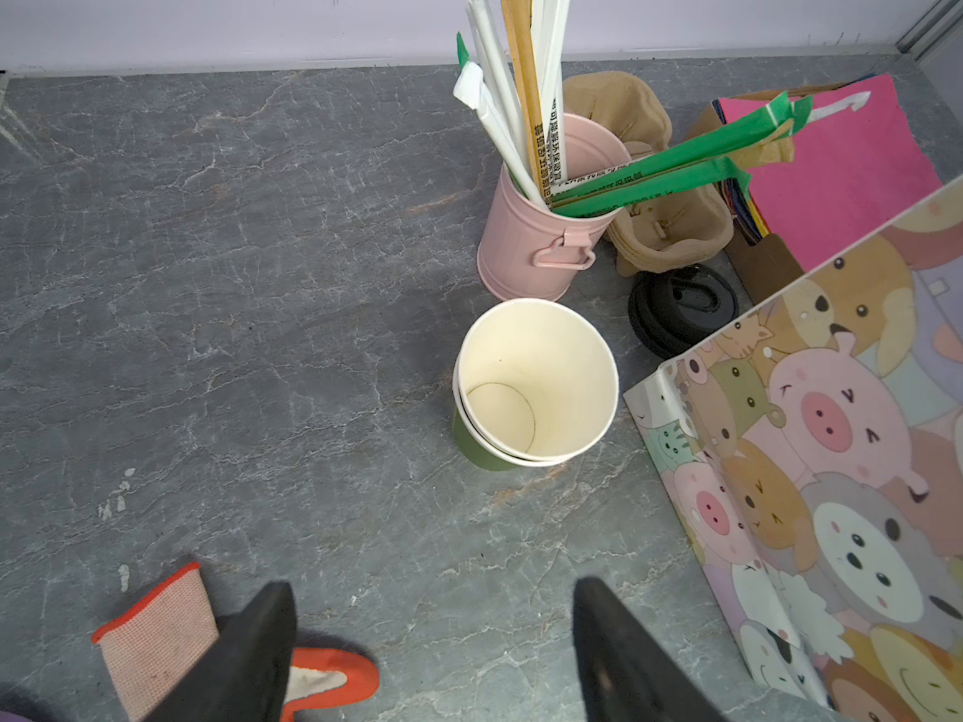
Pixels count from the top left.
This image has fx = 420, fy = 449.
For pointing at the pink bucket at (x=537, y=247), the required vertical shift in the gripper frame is up.
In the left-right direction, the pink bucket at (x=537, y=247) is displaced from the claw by 3.3 inches right.
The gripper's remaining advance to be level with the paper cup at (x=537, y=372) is 8.0 inches.
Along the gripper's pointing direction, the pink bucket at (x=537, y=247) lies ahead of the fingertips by 10.0 inches.
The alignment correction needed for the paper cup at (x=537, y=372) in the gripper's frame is 3.2 inches right and 1.9 inches down.
